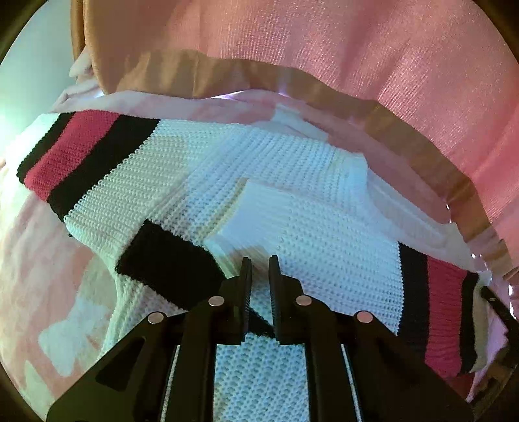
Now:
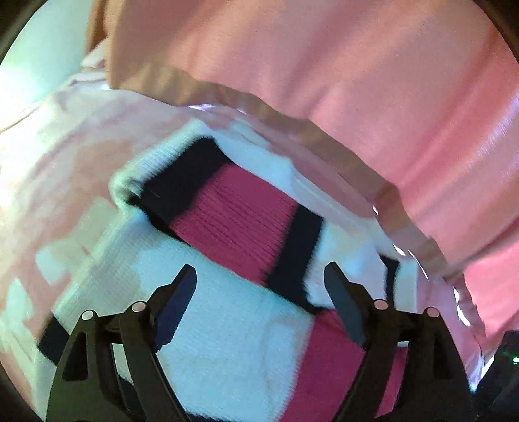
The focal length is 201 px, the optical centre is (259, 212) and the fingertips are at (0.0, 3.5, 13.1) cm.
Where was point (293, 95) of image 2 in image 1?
[354, 68]
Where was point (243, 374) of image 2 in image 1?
out of view
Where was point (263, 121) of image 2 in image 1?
[314, 105]
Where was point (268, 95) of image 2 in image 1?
[321, 69]
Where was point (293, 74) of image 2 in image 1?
[350, 38]
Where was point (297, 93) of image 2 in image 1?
[359, 64]
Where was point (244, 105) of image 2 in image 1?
[288, 86]
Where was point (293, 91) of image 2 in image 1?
[353, 62]
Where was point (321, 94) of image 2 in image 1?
[388, 66]
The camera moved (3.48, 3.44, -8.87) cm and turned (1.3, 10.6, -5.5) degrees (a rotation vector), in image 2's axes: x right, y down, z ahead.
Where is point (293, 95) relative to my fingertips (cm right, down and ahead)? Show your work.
In image 1: (354, 68)
Lens distortion: too large to triangulate
Depth ≈ 26.9 cm
Right of the camera ≈ 5.2 cm
Down from the camera ≈ -18.1 cm
From the fingertips = (right, down, depth) - fingertips = (5.2, -18.1, 26.9) - (0.0, 3.5, 13.1) = (5.2, -21.6, 13.8) cm
Between the fingers? no
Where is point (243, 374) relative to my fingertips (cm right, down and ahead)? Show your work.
In image 1: out of view, so can't triangulate
Depth ≈ 15.8 cm
Right of the camera ≈ -1.7 cm
Down from the camera ≈ 16.7 cm
From the fingertips = (right, down, depth) - fingertips = (-1.7, 16.7, 15.8) - (0.0, 3.5, 13.1) = (-1.7, 13.2, 2.7) cm
Between the fingers? no
